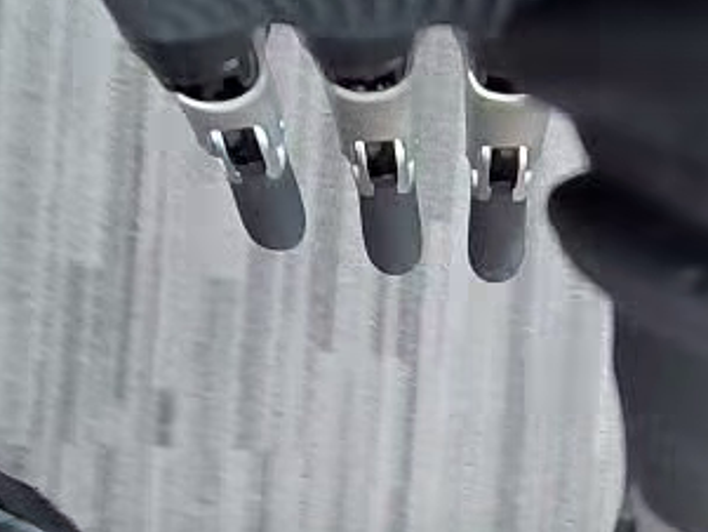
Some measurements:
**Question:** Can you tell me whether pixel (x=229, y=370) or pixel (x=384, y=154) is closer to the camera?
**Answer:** pixel (x=384, y=154)

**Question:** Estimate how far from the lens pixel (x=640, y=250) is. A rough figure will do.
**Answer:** 2 inches

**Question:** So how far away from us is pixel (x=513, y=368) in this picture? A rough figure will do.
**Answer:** 28 inches

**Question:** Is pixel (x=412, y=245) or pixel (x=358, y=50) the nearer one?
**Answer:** pixel (x=358, y=50)

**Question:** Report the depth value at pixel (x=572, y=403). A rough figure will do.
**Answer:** 29 inches

